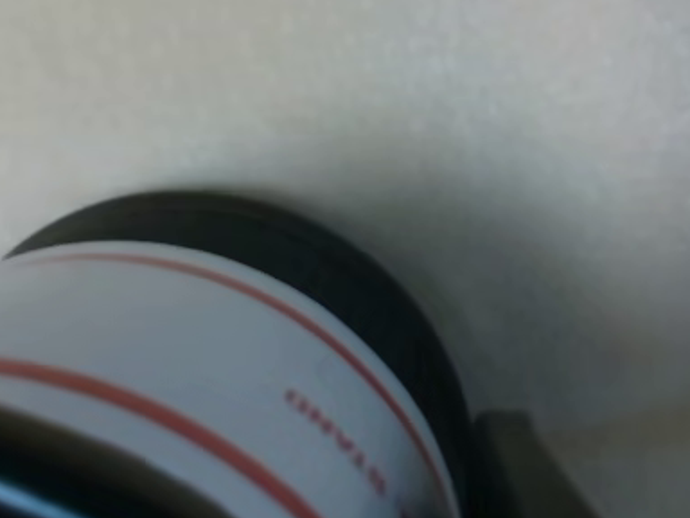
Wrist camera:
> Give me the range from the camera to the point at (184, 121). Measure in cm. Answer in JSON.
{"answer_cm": 17.0}
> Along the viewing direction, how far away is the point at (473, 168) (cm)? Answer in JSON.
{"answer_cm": 16.8}
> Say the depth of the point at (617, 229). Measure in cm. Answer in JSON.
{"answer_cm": 16.9}
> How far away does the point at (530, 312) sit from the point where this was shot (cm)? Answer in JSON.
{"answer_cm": 17.3}
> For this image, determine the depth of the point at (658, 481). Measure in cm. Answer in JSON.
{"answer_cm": 17.8}
